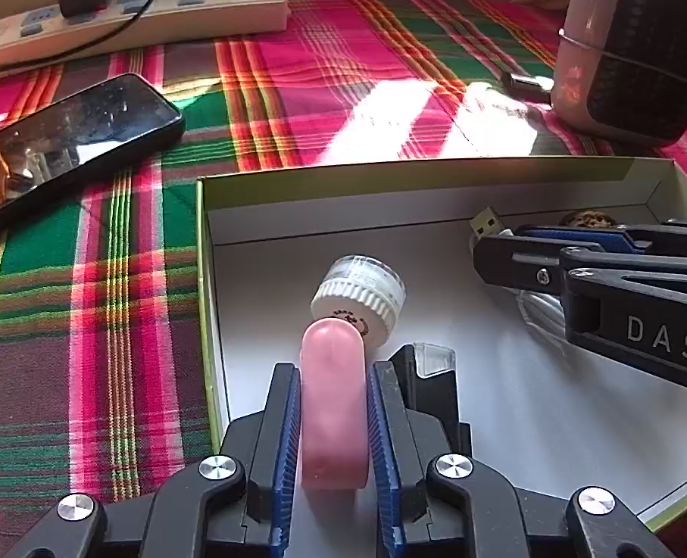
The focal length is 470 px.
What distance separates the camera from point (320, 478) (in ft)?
0.374

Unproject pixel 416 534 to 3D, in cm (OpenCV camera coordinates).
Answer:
(1.2, 4.1, 6.7)

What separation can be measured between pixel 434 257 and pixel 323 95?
0.126 m

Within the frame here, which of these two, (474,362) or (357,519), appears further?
(474,362)

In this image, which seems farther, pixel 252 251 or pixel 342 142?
pixel 342 142

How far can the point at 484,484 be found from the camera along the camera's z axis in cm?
7.4

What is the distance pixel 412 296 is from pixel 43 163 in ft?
0.586

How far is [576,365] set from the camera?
0.533ft

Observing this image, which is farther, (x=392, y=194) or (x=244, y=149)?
(x=244, y=149)

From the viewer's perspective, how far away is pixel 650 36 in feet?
0.669

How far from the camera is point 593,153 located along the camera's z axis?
0.845 feet

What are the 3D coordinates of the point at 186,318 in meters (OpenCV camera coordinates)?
(-0.055, 0.014, 0.158)

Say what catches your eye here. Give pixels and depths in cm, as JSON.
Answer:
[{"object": "small heater", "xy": [635, 47], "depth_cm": 21.1}, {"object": "black phone", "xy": [36, 160], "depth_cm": 18.4}, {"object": "white-capped small jar", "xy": [360, 293], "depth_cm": 13.9}]

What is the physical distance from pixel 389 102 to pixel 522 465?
20.3 cm

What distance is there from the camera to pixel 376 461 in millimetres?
94

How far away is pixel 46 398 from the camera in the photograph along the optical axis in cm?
13.2

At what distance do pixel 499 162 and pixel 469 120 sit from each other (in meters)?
0.092

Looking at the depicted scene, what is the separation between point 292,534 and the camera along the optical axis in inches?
4.67
